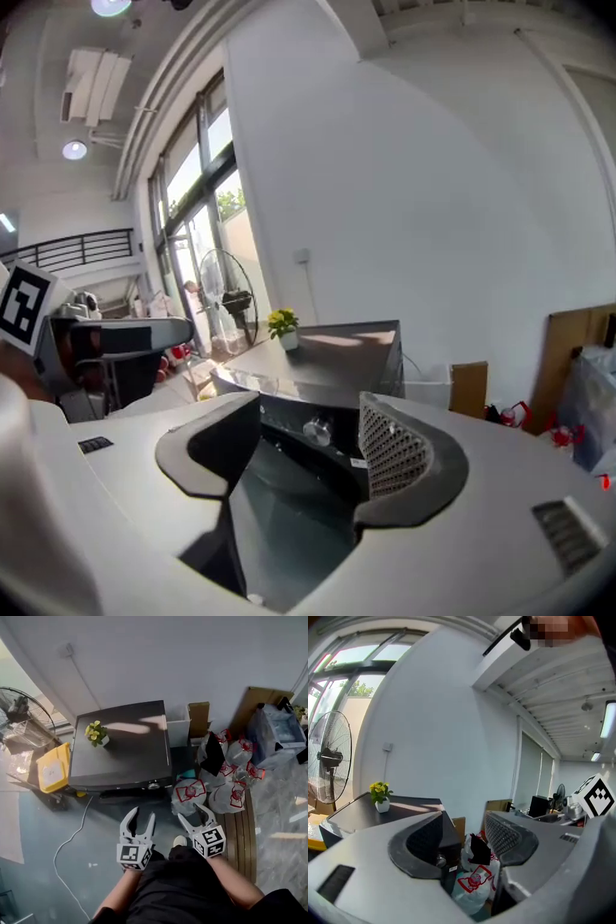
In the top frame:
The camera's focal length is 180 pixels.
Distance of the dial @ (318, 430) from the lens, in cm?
32.7 cm
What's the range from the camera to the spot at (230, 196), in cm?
184.4 cm
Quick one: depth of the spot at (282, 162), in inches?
40.1 in
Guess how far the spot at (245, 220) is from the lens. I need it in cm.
179.2 cm
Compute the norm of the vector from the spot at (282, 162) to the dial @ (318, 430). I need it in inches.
56.2 in
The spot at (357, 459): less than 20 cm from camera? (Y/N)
N
